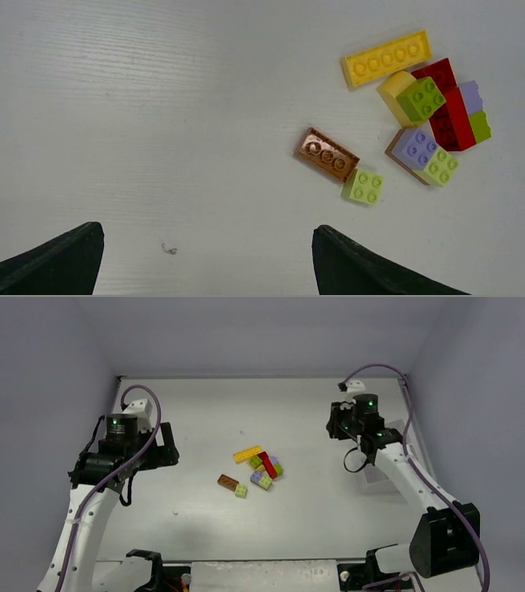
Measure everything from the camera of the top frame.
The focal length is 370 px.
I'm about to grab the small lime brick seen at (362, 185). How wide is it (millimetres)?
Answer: Approximately 37 mm.
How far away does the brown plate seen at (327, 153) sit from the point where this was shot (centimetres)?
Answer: The brown plate seen at (327, 153) sits about 37.8 cm away.
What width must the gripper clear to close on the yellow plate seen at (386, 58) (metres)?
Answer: Somewhere near 0.031 m.
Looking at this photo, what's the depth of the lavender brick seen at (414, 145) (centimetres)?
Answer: 36.5 cm, roughly.
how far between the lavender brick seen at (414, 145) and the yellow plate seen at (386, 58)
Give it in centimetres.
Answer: I'd say 9.5 cm.
